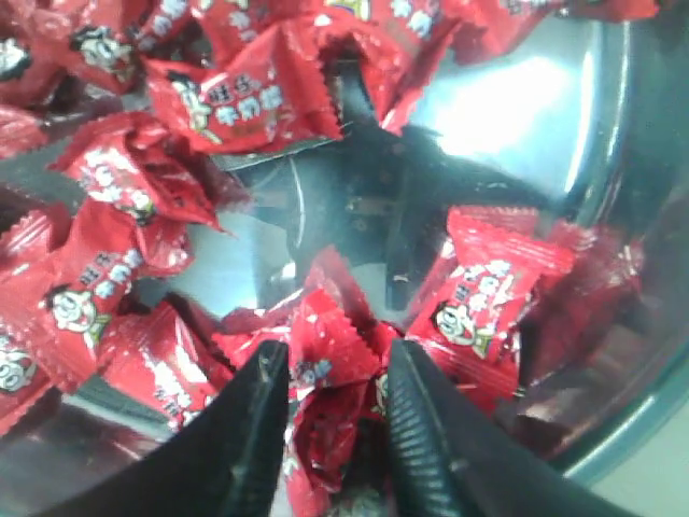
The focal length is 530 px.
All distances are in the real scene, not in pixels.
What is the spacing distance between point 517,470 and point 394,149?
0.079 metres

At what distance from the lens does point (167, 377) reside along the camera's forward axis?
142 millimetres

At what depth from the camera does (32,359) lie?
5.33 inches

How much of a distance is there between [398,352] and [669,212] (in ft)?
0.204

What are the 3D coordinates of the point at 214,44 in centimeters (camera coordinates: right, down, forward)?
(-2.7, -4.0, 11.2)

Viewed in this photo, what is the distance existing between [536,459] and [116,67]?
10.6 cm

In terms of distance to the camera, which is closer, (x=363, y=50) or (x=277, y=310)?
(x=363, y=50)

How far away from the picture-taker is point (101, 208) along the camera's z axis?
0.129 m

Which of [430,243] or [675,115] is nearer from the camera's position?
[675,115]

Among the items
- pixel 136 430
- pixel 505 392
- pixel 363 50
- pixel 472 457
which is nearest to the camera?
pixel 472 457

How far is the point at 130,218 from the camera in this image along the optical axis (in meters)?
0.123

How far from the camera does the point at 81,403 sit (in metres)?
0.152

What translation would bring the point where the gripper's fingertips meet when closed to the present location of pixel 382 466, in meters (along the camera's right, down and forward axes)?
(0.010, 0.022, 0.005)

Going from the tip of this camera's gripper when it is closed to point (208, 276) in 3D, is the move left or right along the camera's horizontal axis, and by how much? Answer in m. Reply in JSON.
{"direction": "left", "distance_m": 0.036}

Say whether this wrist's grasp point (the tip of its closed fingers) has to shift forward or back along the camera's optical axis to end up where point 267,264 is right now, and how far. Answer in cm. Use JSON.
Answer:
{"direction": "forward", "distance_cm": 2.3}

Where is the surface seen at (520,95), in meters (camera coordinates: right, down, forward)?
(0.041, -0.032, 0.122)

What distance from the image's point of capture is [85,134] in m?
0.120

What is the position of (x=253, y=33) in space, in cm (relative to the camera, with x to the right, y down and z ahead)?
(-1.8, -4.0, 10.7)

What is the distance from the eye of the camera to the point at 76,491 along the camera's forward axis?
0.468 feet

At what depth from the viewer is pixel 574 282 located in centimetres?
12.7

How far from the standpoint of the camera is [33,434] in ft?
0.488

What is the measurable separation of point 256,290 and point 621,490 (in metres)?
0.126

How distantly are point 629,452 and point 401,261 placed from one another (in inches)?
2.55

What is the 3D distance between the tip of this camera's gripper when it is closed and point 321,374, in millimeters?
9

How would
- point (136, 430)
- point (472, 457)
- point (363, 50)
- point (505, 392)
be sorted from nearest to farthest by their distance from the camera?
point (472, 457) → point (363, 50) → point (505, 392) → point (136, 430)

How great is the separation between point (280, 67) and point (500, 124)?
5.3cm

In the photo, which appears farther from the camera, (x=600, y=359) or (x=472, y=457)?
(x=600, y=359)
